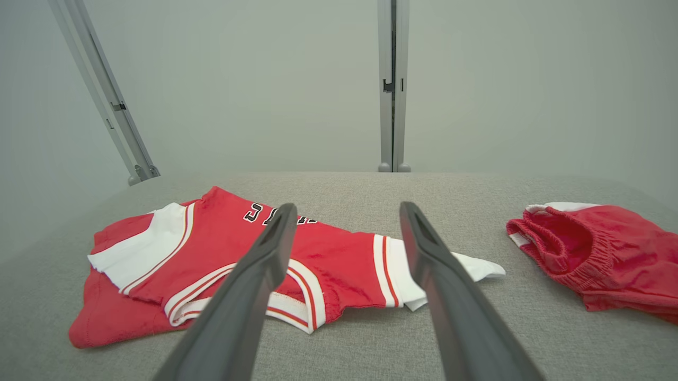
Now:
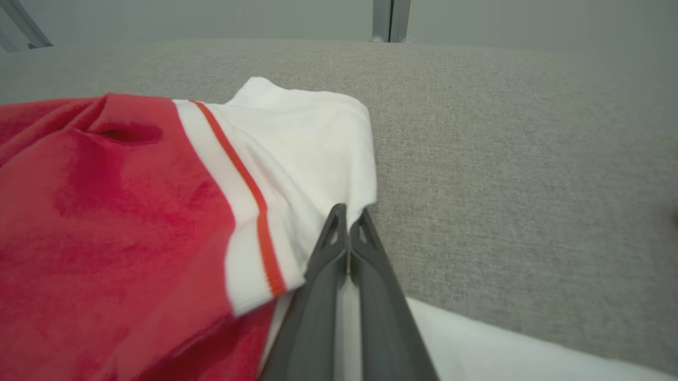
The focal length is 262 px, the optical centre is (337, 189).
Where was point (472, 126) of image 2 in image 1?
[432, 208]
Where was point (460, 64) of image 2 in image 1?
[428, 183]
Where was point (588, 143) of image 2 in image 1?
[478, 212]
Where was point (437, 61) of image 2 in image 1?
[418, 182]
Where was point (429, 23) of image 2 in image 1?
[417, 154]
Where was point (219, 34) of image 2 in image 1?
[279, 163]
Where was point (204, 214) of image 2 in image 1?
[344, 234]
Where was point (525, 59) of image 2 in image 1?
[460, 179]
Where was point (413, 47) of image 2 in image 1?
[406, 176]
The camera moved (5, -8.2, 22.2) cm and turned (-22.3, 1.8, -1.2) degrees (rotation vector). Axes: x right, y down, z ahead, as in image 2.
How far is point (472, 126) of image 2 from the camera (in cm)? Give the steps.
In image 1: (432, 208)
Lens distortion: small
Corrected for the turn = (432, 208) rotated by (22.3, -1.8, 1.2) degrees = (428, 106)
Shift in x = 428 - 472 = -44 px
Pixels from centre = 428 - 337 = 91 px
Depth = (focal length * move right - pixels from centre * move ahead) / shift = (262 * 5 - 91 * 22.2) / (-44) = (1310 - 2020.2) / (-44) = -710.2 / (-44) = 16.1 cm
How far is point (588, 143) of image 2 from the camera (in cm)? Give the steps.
In image 1: (478, 212)
Lens distortion: too large to triangulate
Estimated depth ≈ 14.1 cm
